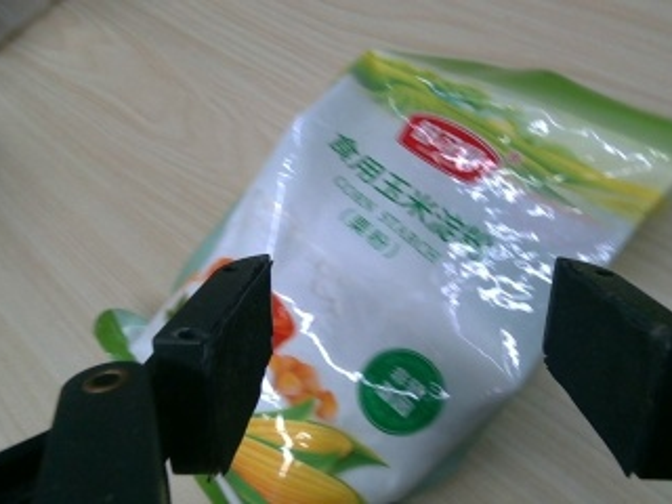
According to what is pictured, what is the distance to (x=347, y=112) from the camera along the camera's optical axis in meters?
0.173

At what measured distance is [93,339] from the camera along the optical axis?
0.707ft

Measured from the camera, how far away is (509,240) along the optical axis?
14.8 centimetres

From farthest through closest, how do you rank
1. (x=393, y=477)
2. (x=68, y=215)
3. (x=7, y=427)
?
(x=68, y=215), (x=7, y=427), (x=393, y=477)

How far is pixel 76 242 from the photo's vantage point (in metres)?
0.242

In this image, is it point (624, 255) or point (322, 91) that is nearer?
point (624, 255)

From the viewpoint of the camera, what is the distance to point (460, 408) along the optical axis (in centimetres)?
13.4

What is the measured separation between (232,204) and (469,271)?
0.421ft

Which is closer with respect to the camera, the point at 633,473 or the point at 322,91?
the point at 633,473

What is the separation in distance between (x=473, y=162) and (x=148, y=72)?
0.222m

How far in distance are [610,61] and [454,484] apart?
20.0 cm

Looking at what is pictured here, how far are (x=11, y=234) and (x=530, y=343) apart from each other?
26.6 cm

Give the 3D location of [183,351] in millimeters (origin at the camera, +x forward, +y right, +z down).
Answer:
(66, -21, 14)

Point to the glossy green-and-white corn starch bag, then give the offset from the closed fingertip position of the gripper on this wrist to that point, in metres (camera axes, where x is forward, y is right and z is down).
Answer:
(423,263), offset (0.036, 0.012, -0.003)

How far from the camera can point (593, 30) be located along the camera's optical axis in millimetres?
218

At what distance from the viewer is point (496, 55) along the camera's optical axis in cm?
22.7

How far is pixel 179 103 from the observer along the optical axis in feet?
0.876

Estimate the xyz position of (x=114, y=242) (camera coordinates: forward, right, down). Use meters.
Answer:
(0.236, -0.111, -0.005)
